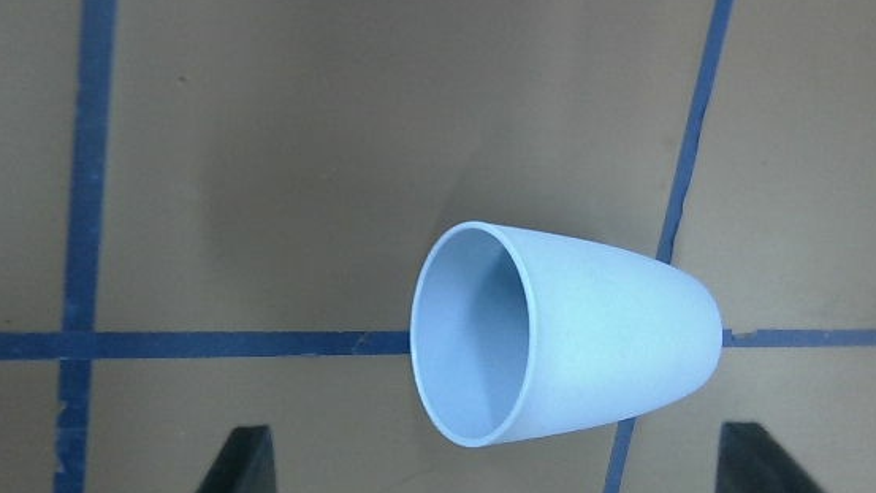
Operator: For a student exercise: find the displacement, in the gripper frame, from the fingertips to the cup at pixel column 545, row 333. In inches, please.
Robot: 0.7 right; 0.2 up; 2.7 forward
